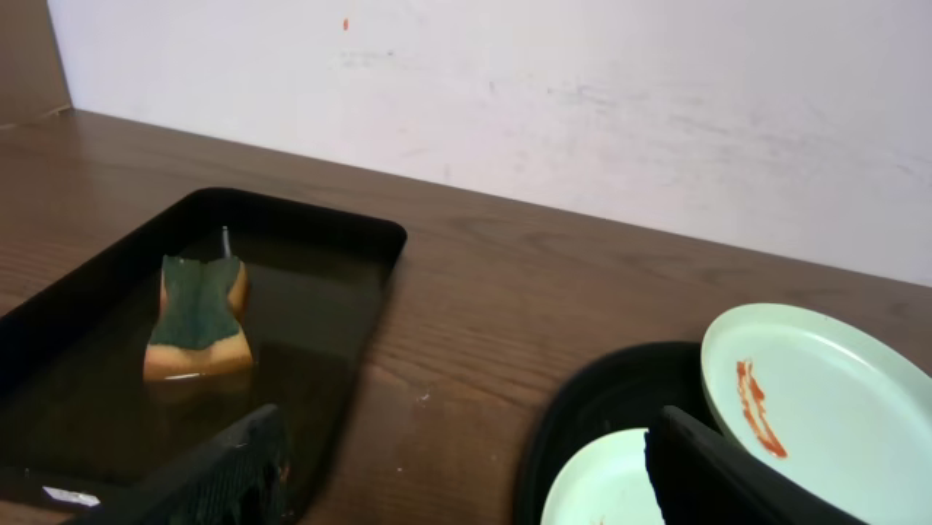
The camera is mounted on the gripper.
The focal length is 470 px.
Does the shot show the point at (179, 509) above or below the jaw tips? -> below
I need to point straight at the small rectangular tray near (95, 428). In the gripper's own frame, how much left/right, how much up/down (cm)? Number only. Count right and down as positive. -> -20.0, 11.7
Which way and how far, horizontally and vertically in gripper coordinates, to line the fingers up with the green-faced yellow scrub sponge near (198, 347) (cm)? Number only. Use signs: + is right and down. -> -16.2, 9.7
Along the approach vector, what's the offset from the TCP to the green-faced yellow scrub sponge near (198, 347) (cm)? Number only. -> 15.9
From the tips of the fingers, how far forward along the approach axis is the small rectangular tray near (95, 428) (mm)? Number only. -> 115
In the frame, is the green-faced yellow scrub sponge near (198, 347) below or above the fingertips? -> above
